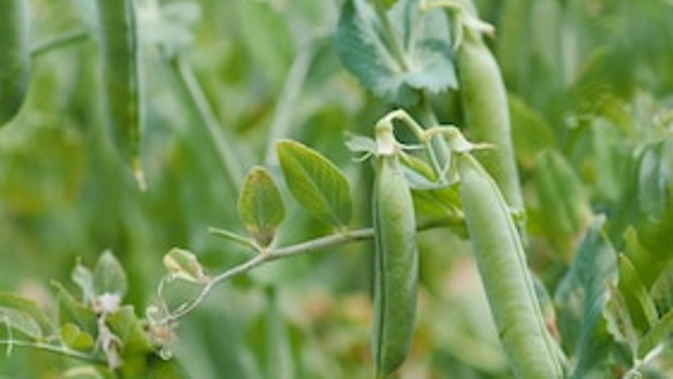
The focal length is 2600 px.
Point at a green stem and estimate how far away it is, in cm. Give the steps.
Pixel: (288, 255)
Endpoints: (164, 320), (453, 219)
Span in the image = sqrt((453 - 164)^2 + (320 - 219)^2) = 306 px
Actual span ≈ 7.9 cm
Distance = focal length * actual span / span in the image = 2600 * 7.9 / 306 = 67.1 cm
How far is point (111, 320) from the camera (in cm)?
68.7
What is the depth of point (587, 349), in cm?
68.0
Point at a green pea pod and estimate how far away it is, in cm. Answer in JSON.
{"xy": [118, 46], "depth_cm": 73.5}
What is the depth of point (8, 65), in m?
0.730
